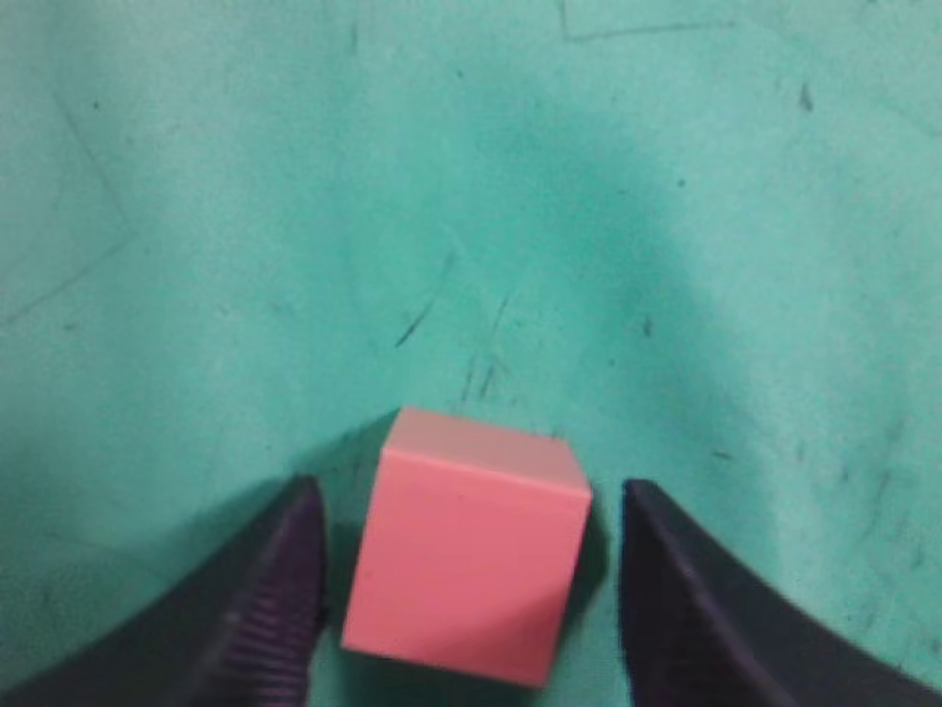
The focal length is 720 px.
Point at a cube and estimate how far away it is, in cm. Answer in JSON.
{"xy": [479, 507], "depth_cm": 10.5}
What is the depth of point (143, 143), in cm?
13.3
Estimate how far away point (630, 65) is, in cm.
13.4
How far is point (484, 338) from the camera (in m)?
0.134
